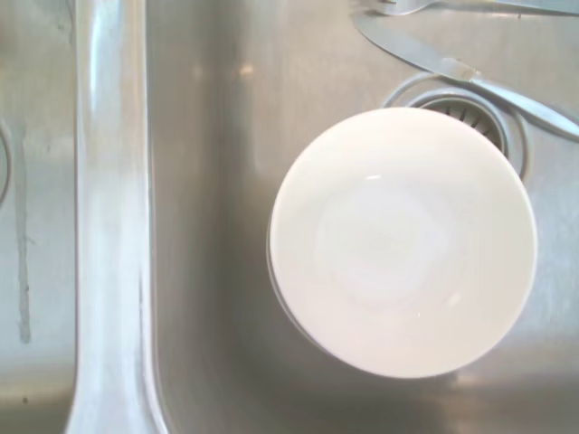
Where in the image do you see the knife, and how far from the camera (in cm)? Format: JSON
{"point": [461, 73], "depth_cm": 41.6}
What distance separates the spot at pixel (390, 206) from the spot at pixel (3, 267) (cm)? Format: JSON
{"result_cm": 28.4}
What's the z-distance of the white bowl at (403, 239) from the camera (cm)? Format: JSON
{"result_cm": 33.9}
